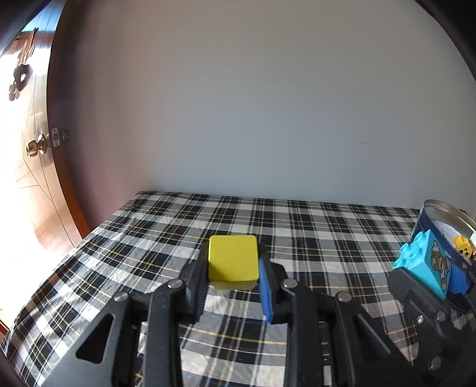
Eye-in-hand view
Query: For a two-finger grasp, how wide is the yellow block seen at x=232, y=254? Report lengths in cm. Tell me briefly.
Result: 2.8 centimetres
Query: Out of the black-and-white plaid cloth seen at x=334, y=247 and the yellow block seen at x=232, y=254, which one is the farther away? Tell me briefly.
Result: The black-and-white plaid cloth, I'd say.
